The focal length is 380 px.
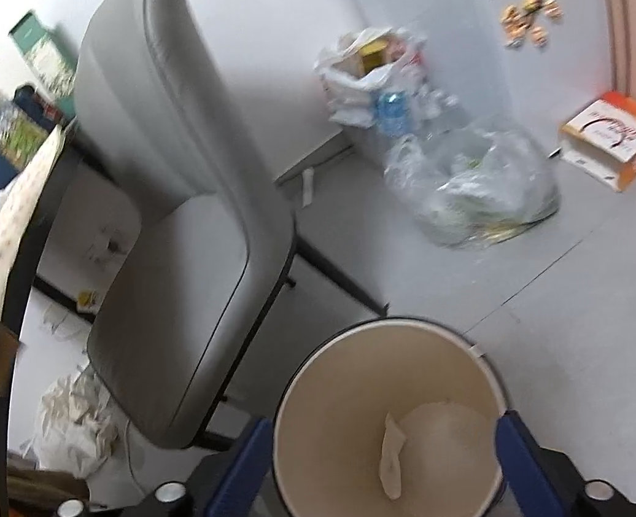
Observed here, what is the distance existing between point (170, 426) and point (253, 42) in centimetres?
100.9

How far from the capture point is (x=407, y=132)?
838 mm

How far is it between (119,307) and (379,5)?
37.87 inches

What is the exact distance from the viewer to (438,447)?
46.7 cm

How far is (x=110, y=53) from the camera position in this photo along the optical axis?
0.543m

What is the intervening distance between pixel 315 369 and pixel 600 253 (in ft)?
2.270

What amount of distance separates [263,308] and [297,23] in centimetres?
89.2

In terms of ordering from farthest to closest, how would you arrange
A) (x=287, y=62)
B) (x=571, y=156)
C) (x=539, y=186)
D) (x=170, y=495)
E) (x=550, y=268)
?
(x=287, y=62) → (x=571, y=156) → (x=550, y=268) → (x=539, y=186) → (x=170, y=495)

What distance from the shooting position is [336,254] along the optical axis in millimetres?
1052

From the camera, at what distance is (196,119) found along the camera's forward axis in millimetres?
389

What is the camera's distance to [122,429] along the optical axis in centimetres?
121.9

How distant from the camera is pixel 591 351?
1.886 feet

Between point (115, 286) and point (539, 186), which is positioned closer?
point (539, 186)

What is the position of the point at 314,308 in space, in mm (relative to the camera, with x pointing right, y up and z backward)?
(-9, -129, -978)

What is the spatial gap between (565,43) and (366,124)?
1.781ft

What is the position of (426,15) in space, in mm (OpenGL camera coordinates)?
(220, 584, -729)

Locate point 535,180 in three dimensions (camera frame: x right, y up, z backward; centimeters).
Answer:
(41.2, 16.6, -63.9)

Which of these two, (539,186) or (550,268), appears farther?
(550,268)

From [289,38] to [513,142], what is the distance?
0.738 m

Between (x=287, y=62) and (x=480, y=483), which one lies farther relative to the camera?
(x=287, y=62)

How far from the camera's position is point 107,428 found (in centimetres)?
119.5

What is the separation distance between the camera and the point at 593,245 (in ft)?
2.247

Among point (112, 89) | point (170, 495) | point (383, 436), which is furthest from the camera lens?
point (112, 89)
